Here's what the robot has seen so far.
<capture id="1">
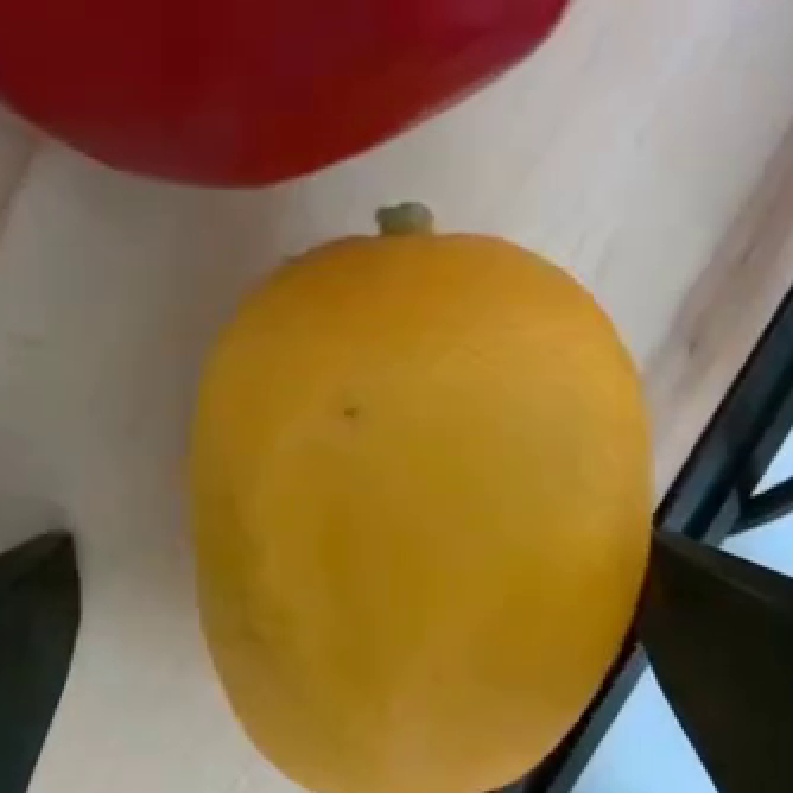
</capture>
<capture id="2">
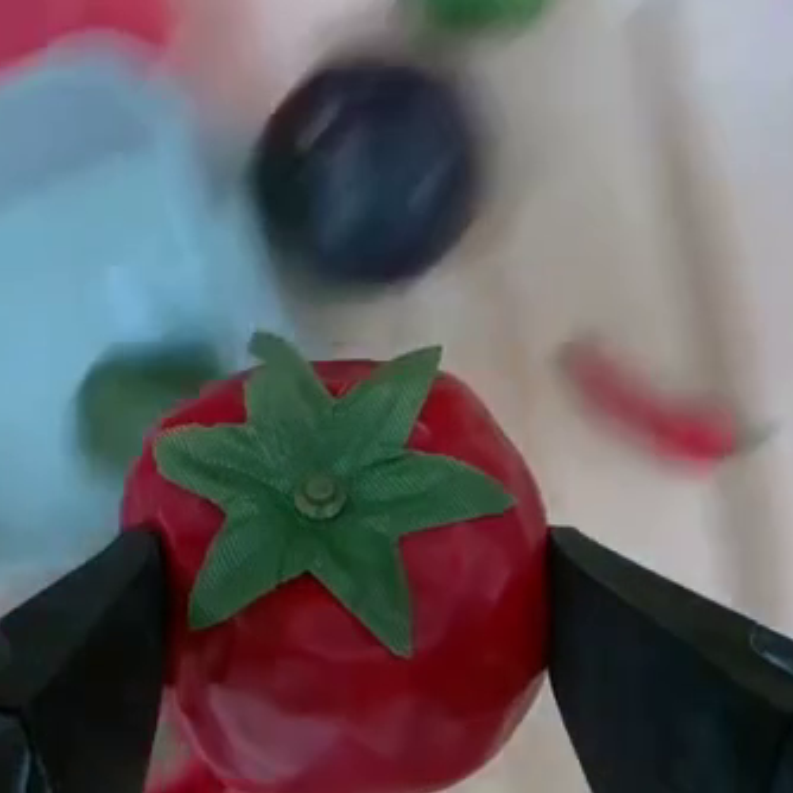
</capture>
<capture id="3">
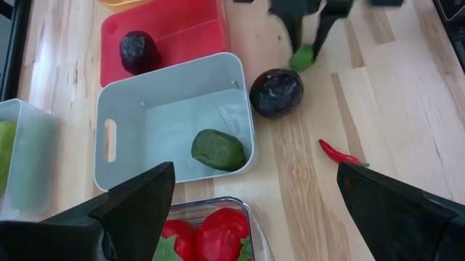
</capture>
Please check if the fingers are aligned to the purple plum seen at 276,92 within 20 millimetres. no
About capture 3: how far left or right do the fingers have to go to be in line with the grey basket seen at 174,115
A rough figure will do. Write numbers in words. left one hundred two millimetres
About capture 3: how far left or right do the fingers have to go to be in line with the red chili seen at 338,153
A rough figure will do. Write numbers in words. right one hundred twelve millimetres
